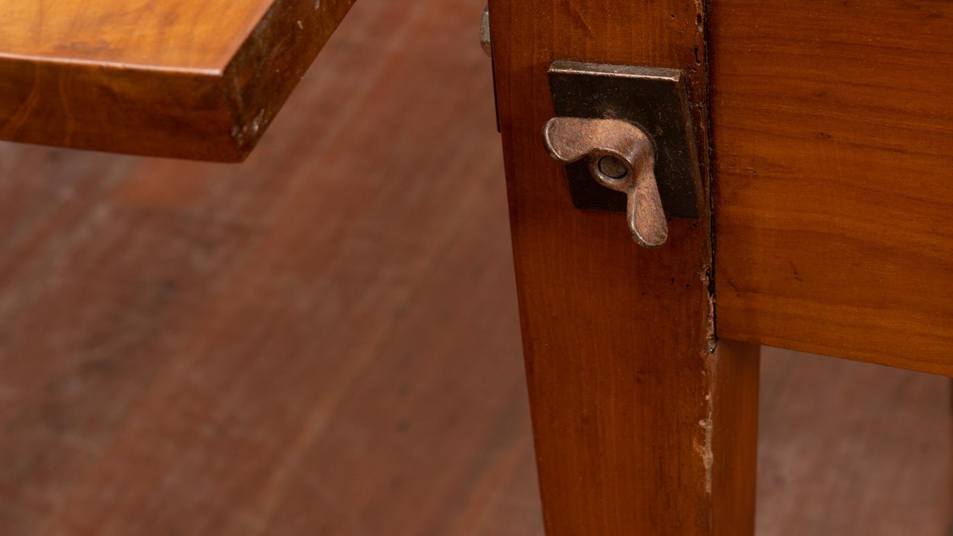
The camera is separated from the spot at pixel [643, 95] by 23.7 inches.
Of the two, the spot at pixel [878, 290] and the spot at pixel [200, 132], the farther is the spot at pixel [878, 290].
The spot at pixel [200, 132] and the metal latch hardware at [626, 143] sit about 5.1 inches from each other.
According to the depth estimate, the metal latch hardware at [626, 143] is 23.6 inches from the camera.
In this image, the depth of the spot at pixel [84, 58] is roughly 20.7 inches.
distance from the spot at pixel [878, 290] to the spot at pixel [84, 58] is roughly 9.6 inches
